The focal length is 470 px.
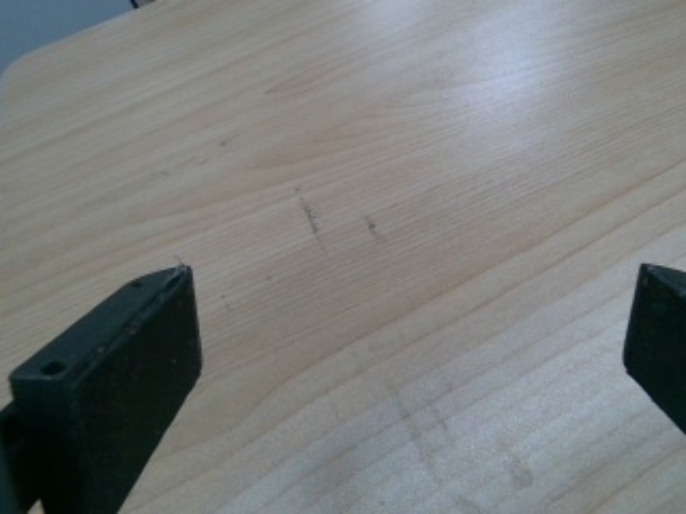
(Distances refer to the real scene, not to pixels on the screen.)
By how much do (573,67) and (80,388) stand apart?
0.779 feet

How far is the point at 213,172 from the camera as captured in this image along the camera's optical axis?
0.231m

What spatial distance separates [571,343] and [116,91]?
29.5 cm

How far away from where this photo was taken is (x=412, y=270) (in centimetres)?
17.2

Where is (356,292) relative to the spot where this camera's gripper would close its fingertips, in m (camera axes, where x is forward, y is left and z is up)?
(0.059, 0.009, -0.006)

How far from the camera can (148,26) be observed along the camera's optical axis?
34.2 centimetres

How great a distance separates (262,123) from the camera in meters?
0.245

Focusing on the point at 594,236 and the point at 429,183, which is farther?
the point at 429,183

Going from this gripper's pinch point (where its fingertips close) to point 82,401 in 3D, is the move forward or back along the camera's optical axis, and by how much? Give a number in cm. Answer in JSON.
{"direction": "back", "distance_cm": 4.9}

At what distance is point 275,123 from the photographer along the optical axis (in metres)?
0.243

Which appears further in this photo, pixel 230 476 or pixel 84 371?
pixel 230 476

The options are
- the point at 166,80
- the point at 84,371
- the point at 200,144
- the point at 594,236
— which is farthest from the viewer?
the point at 166,80

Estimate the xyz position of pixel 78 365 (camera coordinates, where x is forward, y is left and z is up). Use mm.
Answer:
(65, 36, -15)

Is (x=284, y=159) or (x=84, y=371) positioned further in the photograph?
(x=284, y=159)

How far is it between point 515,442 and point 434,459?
0.024 metres

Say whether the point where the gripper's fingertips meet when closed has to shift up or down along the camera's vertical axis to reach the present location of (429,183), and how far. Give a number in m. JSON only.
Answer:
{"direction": "up", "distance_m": 0.039}

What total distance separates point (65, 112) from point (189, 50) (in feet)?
0.285

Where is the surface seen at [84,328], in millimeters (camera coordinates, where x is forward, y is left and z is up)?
(74, 40, -11)

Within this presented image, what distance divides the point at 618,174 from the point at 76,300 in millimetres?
228

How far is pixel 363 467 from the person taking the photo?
0.448ft

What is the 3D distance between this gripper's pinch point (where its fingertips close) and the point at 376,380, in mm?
50

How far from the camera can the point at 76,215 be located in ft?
0.772

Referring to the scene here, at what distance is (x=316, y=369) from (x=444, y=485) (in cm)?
5.4

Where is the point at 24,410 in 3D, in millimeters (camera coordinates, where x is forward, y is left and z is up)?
(63, 42, -20)

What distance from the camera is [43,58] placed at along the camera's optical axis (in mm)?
349

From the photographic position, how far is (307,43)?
0.923 feet

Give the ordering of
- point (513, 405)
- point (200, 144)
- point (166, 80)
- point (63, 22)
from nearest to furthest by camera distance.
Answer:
point (513, 405), point (200, 144), point (166, 80), point (63, 22)
